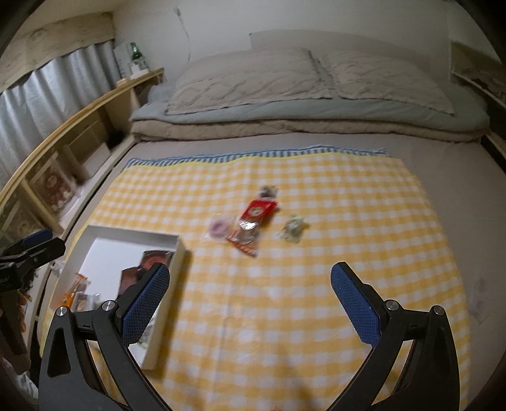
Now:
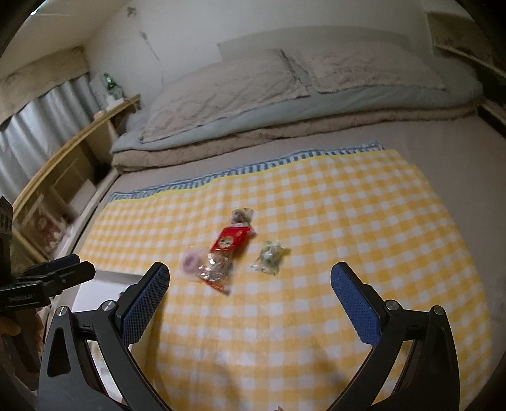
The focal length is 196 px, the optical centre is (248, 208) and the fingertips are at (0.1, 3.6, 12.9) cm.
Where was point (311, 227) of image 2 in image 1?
[327, 209]
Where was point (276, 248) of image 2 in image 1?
[299, 222]
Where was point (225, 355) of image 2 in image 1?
[252, 311]
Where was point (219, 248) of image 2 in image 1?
[249, 216]
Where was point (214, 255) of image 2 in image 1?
[245, 222]
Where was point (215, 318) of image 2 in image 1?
[243, 277]
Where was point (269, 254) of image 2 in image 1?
[294, 225]
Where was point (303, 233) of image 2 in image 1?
[321, 213]
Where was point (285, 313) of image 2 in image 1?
[305, 276]
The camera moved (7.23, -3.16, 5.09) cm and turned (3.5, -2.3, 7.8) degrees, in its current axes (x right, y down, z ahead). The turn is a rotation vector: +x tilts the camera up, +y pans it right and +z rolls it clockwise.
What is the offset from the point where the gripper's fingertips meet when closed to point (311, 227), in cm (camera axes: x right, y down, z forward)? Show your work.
Match in image 1: (327, 209)
Lens distortion: too large to triangulate
Depth ≈ 33.6 cm
Right of the camera ≈ 11.2 cm
Down from the camera ≈ 3.4 cm
From the fingertips = (right, down, depth) − fingertips = (11.2, 3.4, 33.6) − (0.1, 3.6, 12.9) = (11.1, -0.2, 20.7) cm
Would closing now pinch that exact spot? no
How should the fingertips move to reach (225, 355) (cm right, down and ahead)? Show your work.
Match in image 1: (252, 311)
Lens distortion: too large to triangulate
Depth ≈ 22.1 cm
Right of the camera ≈ -3.3 cm
Down from the camera ≈ 21.0 cm
From the fingertips = (right, down, depth) − fingertips = (-3.3, 21.0, 22.1) − (0.1, 3.6, 12.9) = (-3.4, 17.4, 9.2) cm
Would closing now pinch that exact spot? no
